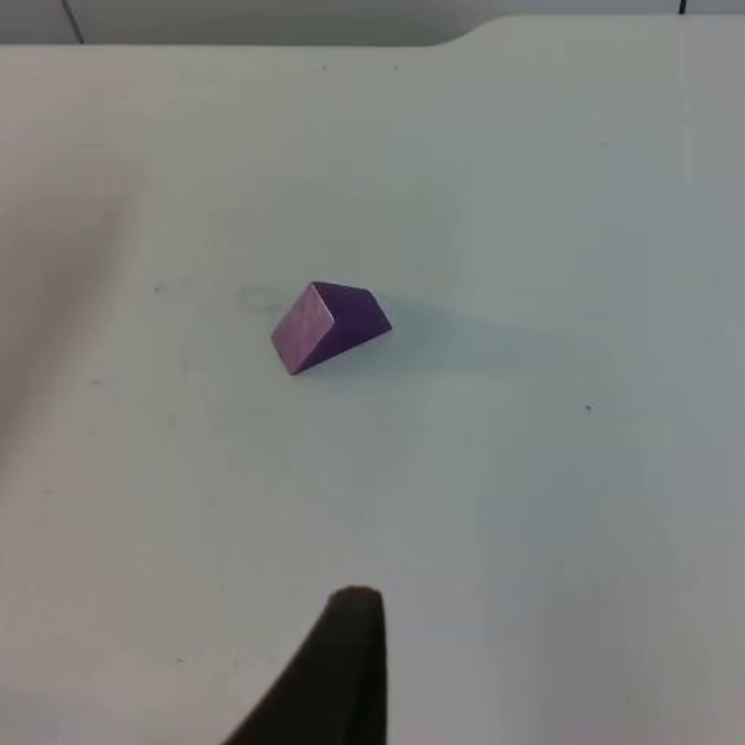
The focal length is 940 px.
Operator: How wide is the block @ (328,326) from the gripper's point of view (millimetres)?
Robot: about 39 mm
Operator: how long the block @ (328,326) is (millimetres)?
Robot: about 58 mm
